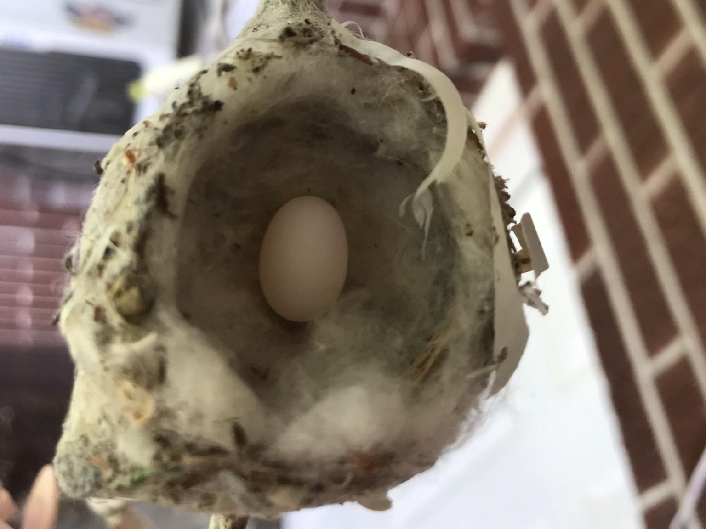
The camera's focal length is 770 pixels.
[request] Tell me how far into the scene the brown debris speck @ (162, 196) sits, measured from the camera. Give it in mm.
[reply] Looks like 64 mm.
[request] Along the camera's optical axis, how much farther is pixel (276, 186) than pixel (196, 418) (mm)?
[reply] I'd say 22 mm.
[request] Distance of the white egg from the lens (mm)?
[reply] It's roughly 79 mm from the lens.
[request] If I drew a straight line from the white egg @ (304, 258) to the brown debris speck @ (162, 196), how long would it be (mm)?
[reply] It comes to 19 mm.
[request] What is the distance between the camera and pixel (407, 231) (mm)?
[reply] Roughly 79 mm.
